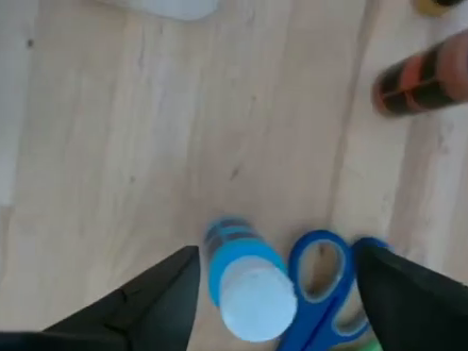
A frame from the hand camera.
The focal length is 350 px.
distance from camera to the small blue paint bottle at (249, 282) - 0.12m
